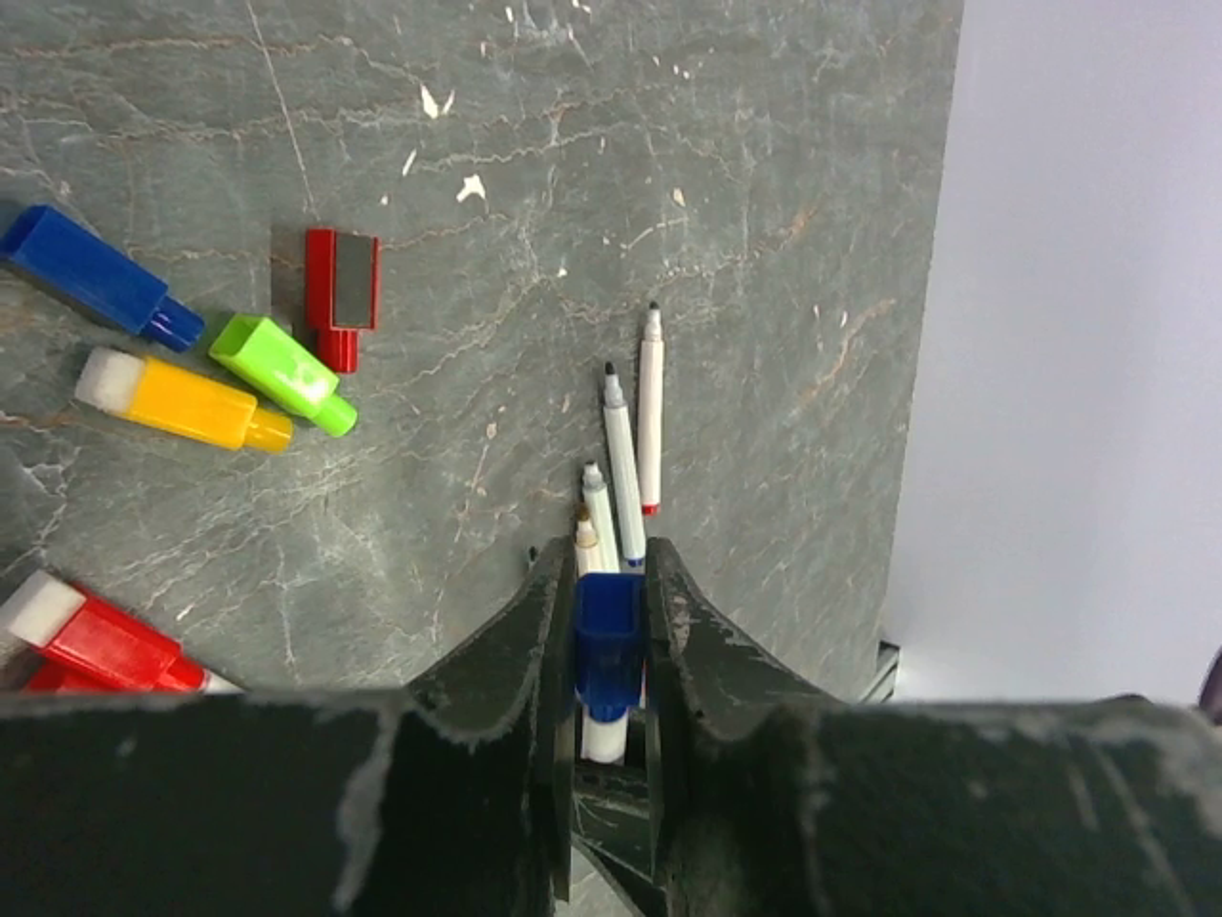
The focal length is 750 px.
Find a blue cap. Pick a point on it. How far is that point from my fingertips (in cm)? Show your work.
Where the fingertips would meet: at (611, 554), depth ~ 14.9 cm
Blue cap: at (44, 243), depth ~ 12.6 cm
Forward = object depth - fingertip depth = 12.6 - 14.9 = -2.3 cm
Right of the fingertips ~ -9.7 cm
Down from the fingertips ~ -5.6 cm
Total distance = sqrt(forward**2 + right**2 + down**2) = sqrt((-2.3)**2 + (-9.7)**2 + (-5.6)**2) = 11.4 cm
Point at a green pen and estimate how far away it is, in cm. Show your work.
Pixel: (252, 348)
Opposite edges: (226, 327), (356, 419)
Size in pixels = sqrt((356 - 226)**2 + (419 - 327)**2) = 159 px
Real size ~ 3.6 cm
Depth = focal length * real size / size in pixels = 750 * 3.6 / 159 = 17.0 cm
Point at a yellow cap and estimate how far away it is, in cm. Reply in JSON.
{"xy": [270, 430], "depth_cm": 16.7}
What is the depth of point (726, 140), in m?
0.323
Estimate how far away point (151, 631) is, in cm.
15.3
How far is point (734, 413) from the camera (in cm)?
37.1
